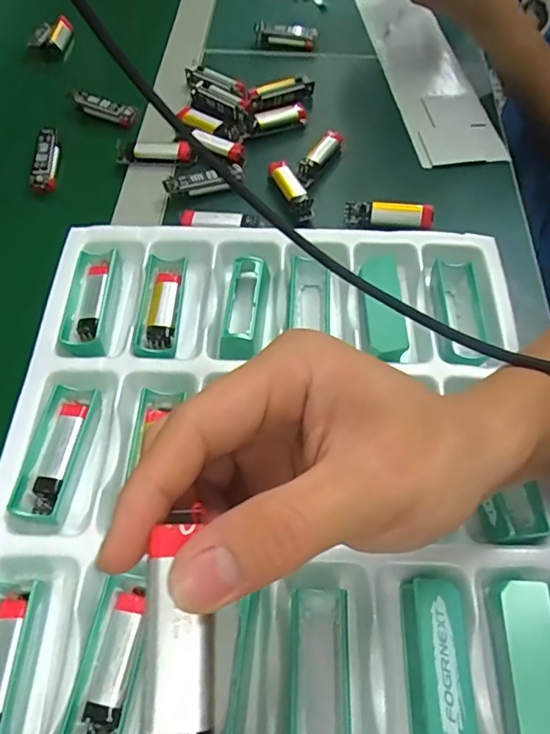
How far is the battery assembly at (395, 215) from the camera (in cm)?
42.0
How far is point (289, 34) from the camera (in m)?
0.542
